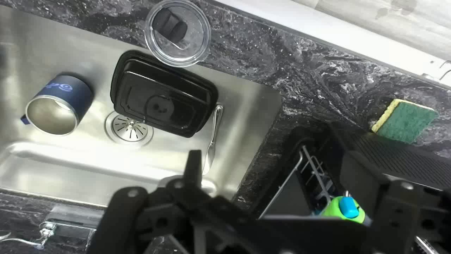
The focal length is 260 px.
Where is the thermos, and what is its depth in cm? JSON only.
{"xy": [65, 98], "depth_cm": 49.9}
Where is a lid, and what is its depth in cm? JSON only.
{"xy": [178, 33], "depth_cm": 36.3}
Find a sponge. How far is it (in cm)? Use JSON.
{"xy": [405, 122], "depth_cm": 48.0}
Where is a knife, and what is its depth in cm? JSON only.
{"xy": [211, 148], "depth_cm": 68.9}
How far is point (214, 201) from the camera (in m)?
0.096
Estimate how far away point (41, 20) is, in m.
0.491
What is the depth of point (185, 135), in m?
0.606
